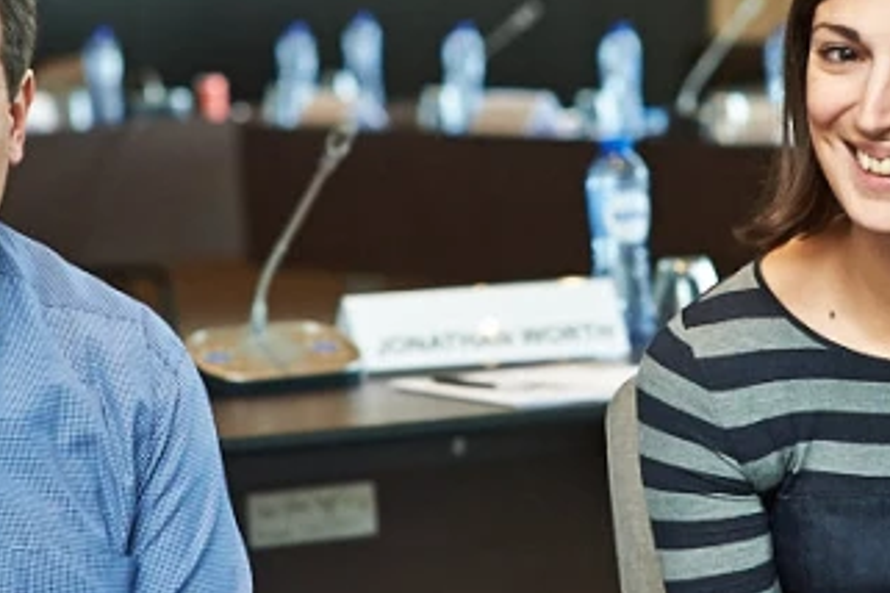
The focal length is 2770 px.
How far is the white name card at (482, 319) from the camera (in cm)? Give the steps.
Edge pixels: (343, 332), (624, 316)
Actual size across the line of sight ≈ 35.1 cm
Size in the image = √((624 − 343)² + (332 − 316)²) = 281 px
Depth = focal length × actual size / size in the image = 2770 × 35.1 / 281 = 346.0 cm
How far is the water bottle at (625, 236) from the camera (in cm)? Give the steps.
Edge pixels: (623, 141), (632, 358)
Actual size across the line of sight ≈ 31.9 cm
Size in the image = √((632 − 623)² + (358 − 141)²) = 217 px
Depth = focal length × actual size / size in the image = 2770 × 31.9 / 217 = 407.2 cm
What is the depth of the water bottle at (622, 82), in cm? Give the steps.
Edge pixels: (619, 22), (619, 140)
Actual size across the line of sight ≈ 25.4 cm
Size in the image = 140 − 22 = 118 px
Depth = focal length × actual size / size in the image = 2770 × 25.4 / 118 = 596.3 cm
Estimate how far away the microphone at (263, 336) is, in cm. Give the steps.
Edge pixels: (344, 121), (344, 377)
Actual size across the line of sight ≈ 31.2 cm
Size in the image = 377 − 121 = 256 px
Depth = focal length × actual size / size in the image = 2770 × 31.2 / 256 = 337.6 cm
